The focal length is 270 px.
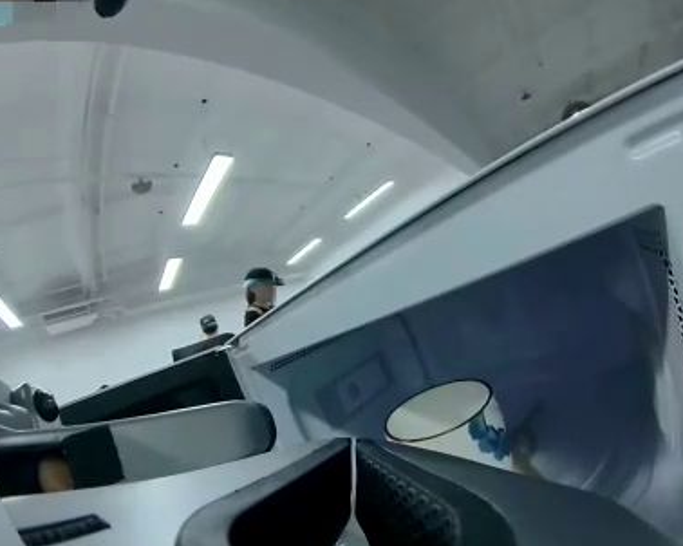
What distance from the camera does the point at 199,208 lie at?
9.475 feet

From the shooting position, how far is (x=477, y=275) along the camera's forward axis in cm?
9.1

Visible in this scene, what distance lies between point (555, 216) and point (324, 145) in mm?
4302

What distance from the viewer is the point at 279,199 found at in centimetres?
456.0

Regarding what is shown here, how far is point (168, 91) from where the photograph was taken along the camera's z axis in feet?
7.039

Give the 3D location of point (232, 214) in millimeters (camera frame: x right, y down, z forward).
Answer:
(-1769, -968, 4322)

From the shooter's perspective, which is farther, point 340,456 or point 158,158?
point 158,158

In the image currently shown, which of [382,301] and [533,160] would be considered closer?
[533,160]

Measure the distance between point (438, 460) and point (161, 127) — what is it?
11.230 ft

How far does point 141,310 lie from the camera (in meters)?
4.601

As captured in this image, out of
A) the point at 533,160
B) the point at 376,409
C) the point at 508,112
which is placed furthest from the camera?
the point at 508,112

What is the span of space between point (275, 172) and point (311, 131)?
84.3cm

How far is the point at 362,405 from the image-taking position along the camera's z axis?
0.326m

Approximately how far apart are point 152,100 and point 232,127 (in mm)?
953

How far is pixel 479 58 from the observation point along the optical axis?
2.533 m

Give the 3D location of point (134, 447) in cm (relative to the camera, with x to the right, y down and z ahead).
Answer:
(-6.8, 5.4, 6.7)

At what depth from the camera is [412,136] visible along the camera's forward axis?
2.145 meters
